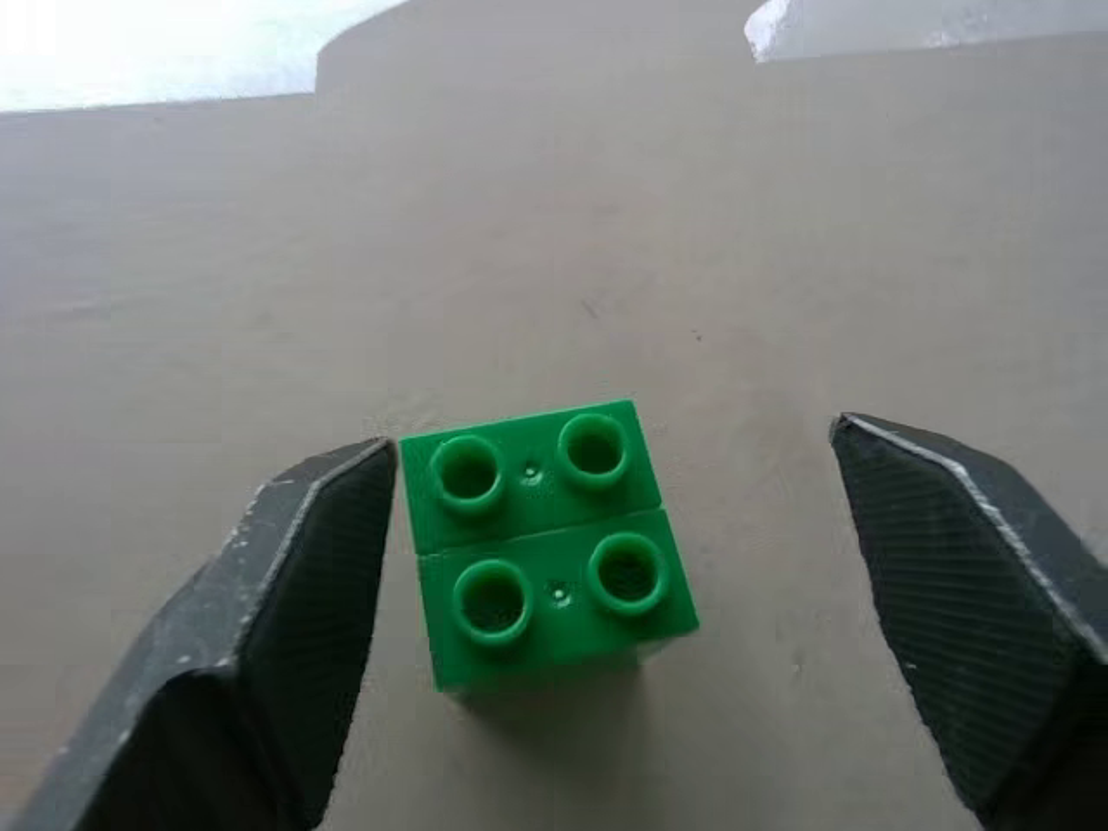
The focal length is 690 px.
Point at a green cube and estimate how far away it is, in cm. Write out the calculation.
Location: (546, 547)
Edges: (419, 571), (670, 527)
Apparent size = √((670 − 419)² + (571 − 527)²) = 255 px
Physical size ≈ 3.5 cm
Depth = focal length × physical size / apparent size = 690 × 3.5 / 255 = 9.5 cm
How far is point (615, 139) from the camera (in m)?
0.18
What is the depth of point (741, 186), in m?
0.18
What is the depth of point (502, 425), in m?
0.10
